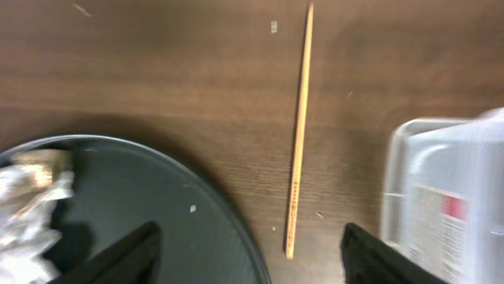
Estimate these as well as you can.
Does the round black tray at column 135, row 188 appear somewhere other than right of the photo's centre?
A. yes B. no
Answer:
A
Sliding the camera sideways to get the round black tray at column 135, row 188 out of the shot quickest, which way should it move, left or right?
A. left B. right
Answer:
B
